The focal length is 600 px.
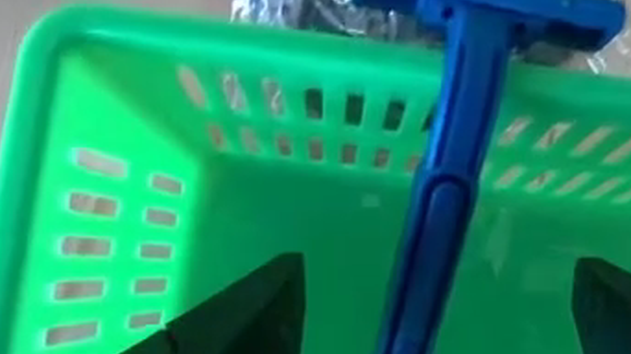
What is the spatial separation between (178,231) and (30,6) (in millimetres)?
69

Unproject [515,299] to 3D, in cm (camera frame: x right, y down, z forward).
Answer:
(4.9, 3.0, 14.1)

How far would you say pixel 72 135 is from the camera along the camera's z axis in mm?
99

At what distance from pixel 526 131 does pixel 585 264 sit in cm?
2.5

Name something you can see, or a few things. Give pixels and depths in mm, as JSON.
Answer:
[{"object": "green basket", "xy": [89, 129], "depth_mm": 104}, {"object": "blue razor", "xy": [438, 203], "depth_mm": 83}]

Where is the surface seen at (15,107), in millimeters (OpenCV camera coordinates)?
(-43, -10, 91)

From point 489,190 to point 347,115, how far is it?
5.0 cm

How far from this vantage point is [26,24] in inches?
6.19

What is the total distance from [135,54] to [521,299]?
0.102 meters

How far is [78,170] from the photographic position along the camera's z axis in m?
0.102

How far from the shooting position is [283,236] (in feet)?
0.475

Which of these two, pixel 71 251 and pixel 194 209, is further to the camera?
pixel 194 209

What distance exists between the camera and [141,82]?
4.17 inches

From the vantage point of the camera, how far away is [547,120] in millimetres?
97

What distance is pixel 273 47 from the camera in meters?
0.092

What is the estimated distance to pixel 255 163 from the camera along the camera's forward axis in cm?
14.6

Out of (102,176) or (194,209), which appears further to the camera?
(194,209)

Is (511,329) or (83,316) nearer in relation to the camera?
(83,316)
